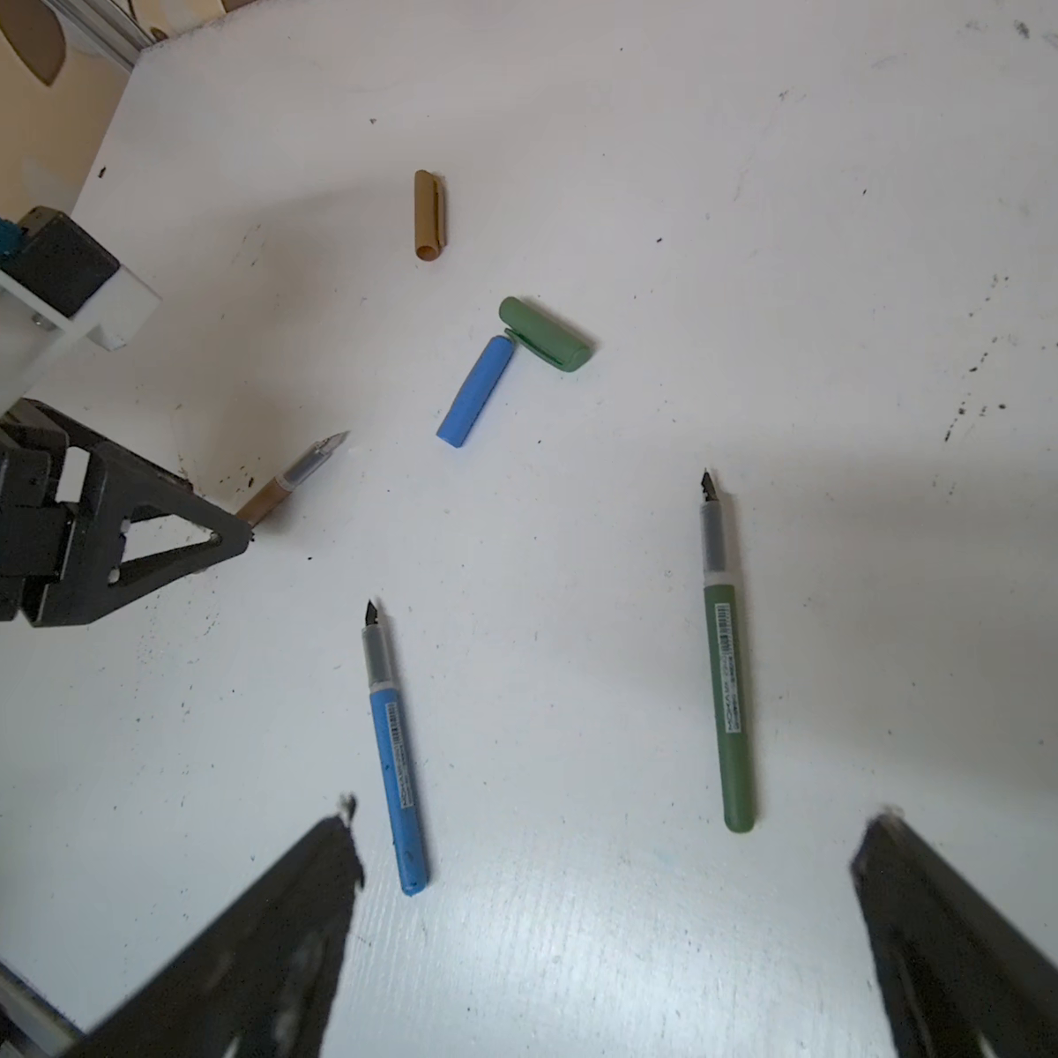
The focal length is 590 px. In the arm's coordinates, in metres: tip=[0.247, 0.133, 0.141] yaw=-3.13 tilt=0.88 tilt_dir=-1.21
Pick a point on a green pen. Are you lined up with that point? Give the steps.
Green pen: at (728, 677)
Going straight down, the gripper lands at: (738, 792)
Offset right in the image: about -0.001 m
Offset up in the image: about 0.036 m
Image right, in the arm's axes = (cos(yaw), sin(yaw)) = (cos(-3.13), sin(-3.13)) = (-1.000, -0.012)
Image up, in the arm's axes = (-sin(yaw), cos(yaw)) = (0.012, -1.000)
Move = offset right * image right + offset up * image up = -0.001 * (-1.000, -0.012) + 0.036 * (0.012, -1.000) = (0.001, -0.036) m
New position = tip + move = (0.247, 0.133) + (0.001, -0.036) = (0.248, 0.097) m
Length of the move = sqrt(0.001^2 + (-0.036)^2) = 0.036 m
Lined up (within 0.02 m)? 0.036 >= 0.02, so no
